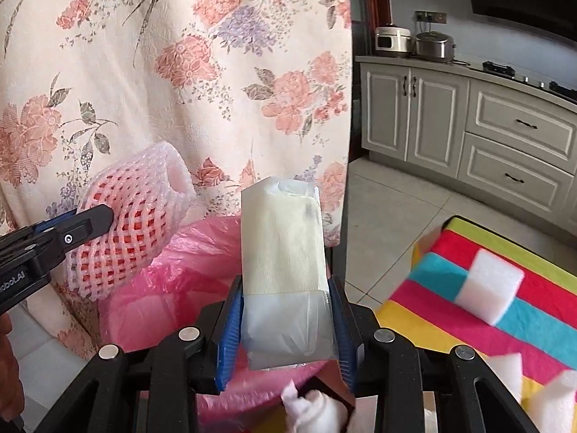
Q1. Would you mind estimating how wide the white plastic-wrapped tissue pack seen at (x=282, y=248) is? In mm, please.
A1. 35mm

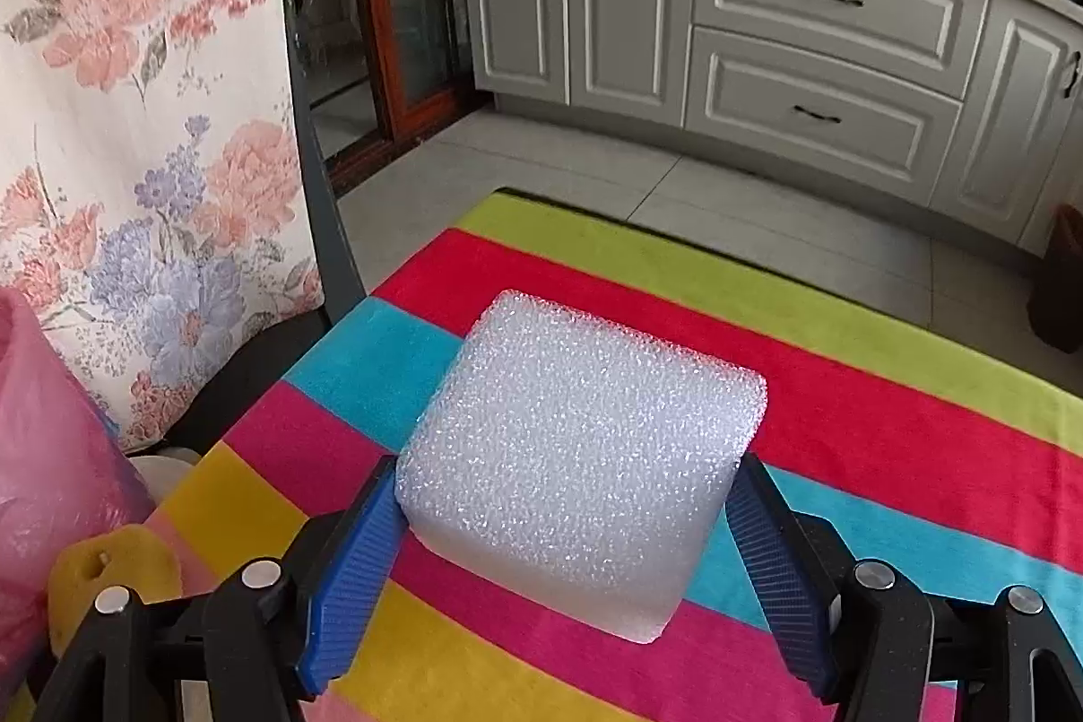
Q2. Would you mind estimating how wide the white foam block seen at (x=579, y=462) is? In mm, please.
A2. 66mm

